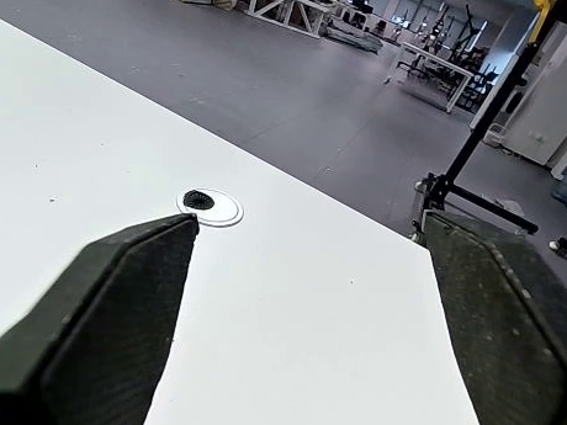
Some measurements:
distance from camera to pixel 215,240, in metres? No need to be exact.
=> 0.30 m
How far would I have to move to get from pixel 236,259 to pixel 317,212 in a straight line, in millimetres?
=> 128 mm
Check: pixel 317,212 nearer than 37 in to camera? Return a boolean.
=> true
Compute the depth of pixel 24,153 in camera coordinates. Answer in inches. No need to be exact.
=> 12 in
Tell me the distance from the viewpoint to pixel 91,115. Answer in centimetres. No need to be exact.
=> 39 cm
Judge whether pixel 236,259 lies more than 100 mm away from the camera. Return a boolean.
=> true
